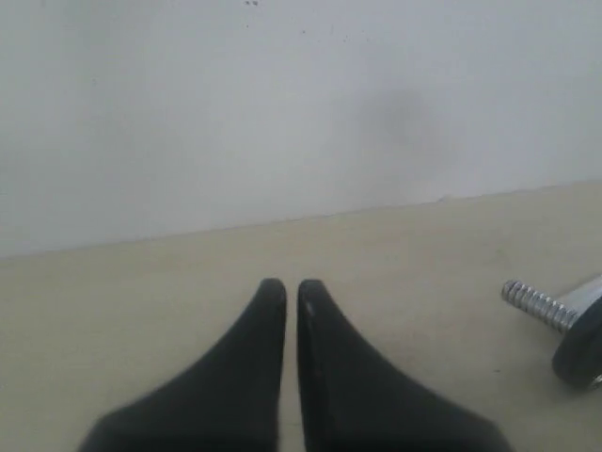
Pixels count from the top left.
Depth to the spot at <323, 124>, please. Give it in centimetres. 66.8 cm.
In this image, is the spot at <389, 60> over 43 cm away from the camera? Yes.
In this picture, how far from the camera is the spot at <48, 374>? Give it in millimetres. Somewhere near 479 mm.
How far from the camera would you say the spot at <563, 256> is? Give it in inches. The camera is 23.2 in from the spot at <563, 256>.
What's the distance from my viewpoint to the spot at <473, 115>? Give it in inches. Maybe 27.4 in.
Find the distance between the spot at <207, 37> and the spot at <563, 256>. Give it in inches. Around 20.9 in.
